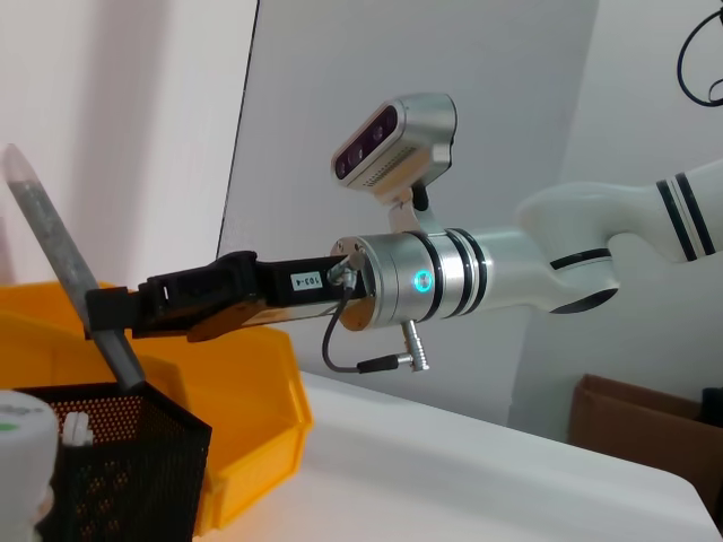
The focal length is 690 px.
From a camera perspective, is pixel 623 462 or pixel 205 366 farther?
pixel 623 462

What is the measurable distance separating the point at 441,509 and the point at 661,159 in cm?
234.7

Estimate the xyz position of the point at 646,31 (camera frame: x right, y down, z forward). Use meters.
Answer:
(1.050, -0.876, 2.496)

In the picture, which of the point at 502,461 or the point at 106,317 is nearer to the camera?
the point at 106,317

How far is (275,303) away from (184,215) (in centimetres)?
46.4

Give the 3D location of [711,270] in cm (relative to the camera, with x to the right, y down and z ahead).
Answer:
(134.7, -1.6, 262.5)

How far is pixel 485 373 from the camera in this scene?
0.844 meters

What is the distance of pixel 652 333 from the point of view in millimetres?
2688

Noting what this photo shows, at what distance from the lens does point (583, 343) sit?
2.731 metres

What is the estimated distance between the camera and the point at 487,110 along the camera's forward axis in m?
0.812

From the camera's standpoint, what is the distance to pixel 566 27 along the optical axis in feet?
2.570

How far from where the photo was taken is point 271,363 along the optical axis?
0.512 metres

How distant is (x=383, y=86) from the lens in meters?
0.834

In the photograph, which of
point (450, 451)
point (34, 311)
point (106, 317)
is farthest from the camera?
point (450, 451)

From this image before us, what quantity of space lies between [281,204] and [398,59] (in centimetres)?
22.8

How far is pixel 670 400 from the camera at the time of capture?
268.7cm

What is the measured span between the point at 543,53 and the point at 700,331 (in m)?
2.222

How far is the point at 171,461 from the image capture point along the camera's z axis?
1.090ft

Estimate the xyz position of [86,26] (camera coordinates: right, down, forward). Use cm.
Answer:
(-21.9, -20.4, 57.0)

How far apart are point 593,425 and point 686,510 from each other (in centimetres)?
183.4

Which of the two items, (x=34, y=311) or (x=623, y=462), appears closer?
(x=34, y=311)

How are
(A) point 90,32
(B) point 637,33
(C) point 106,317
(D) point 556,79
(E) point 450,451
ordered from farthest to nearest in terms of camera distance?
(B) point 637,33
(D) point 556,79
(E) point 450,451
(A) point 90,32
(C) point 106,317

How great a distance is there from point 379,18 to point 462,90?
0.434 ft
